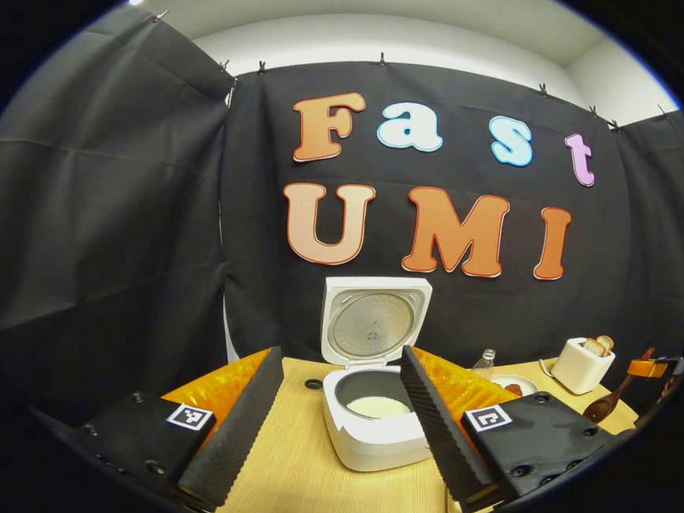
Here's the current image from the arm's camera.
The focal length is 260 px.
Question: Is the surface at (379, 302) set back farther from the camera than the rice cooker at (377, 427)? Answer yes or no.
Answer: yes

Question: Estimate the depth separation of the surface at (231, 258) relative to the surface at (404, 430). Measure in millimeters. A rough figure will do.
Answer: around 688 mm

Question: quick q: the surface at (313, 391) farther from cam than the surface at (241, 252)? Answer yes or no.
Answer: no

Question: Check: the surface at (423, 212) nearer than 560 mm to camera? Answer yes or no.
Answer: no

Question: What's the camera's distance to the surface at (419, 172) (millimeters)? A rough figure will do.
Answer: around 791 mm

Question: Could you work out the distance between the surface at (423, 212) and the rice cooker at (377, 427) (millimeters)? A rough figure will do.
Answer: around 709 mm

